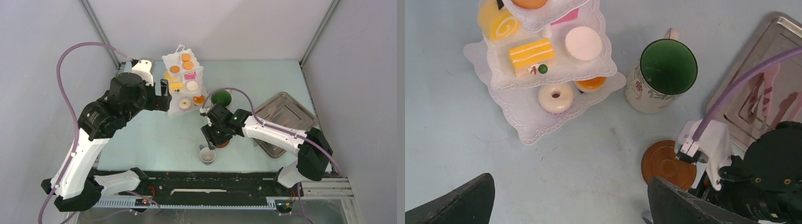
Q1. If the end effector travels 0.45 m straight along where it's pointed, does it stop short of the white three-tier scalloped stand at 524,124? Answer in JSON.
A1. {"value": false}

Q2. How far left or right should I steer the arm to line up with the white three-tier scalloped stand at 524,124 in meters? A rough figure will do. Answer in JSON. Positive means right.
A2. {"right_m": -0.09}

